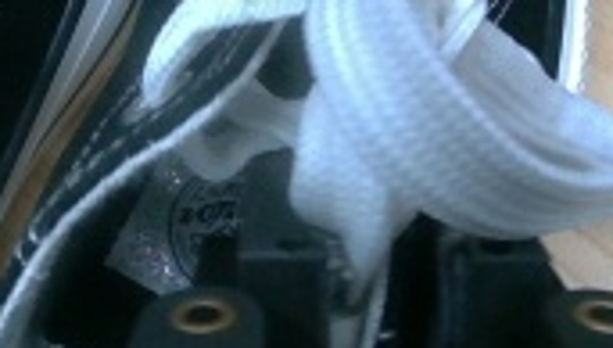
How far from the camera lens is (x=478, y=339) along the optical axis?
81 mm

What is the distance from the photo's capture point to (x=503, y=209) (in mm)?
85

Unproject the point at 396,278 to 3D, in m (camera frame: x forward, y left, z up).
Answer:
(0.092, -0.010, -0.012)

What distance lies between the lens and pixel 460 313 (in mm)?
81

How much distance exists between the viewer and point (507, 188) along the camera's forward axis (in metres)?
0.084

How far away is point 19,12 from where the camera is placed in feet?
0.438

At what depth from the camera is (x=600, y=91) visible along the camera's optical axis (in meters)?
0.185

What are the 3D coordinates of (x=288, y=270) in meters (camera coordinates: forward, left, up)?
(0.080, 0.002, -0.010)

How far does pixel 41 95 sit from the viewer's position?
14.0 cm

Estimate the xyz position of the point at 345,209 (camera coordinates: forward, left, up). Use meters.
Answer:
(0.087, -0.004, -0.004)

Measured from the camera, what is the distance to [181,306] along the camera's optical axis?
0.244 ft

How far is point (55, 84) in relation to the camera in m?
0.145
